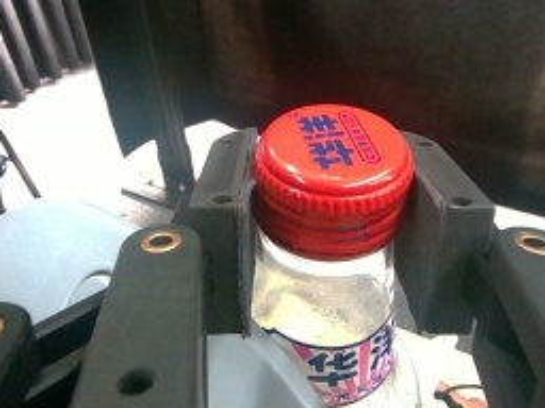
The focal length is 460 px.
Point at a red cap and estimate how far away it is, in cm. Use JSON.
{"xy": [333, 168], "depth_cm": 8.5}
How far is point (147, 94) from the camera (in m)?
1.382
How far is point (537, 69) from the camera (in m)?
1.033
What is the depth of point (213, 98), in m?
1.543
